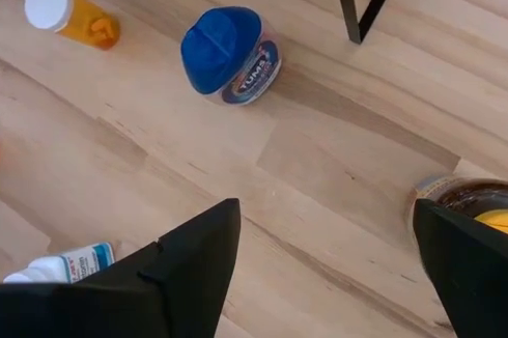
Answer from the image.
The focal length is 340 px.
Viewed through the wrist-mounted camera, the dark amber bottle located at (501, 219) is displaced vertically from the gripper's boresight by 0.024 m down.
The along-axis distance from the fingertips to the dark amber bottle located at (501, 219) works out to 0.033 m.
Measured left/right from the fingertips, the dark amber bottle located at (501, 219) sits 0.079 m to the right.
